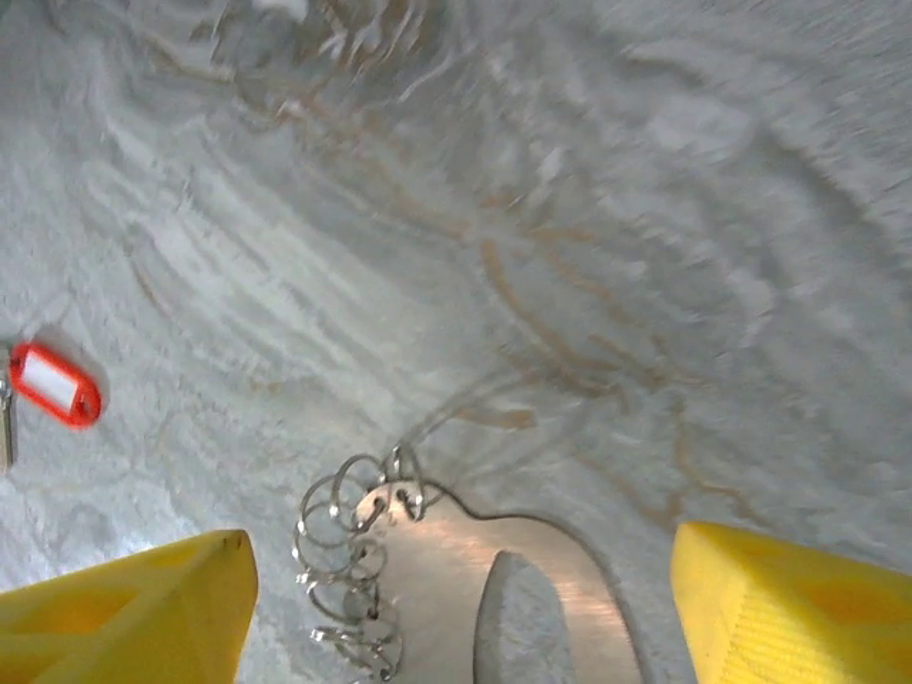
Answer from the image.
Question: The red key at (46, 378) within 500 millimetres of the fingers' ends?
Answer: Yes.

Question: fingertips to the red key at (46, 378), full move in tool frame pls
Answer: Left: 166 millimetres, down: 35 millimetres, forward: 125 millimetres.

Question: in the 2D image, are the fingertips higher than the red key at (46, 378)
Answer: No.

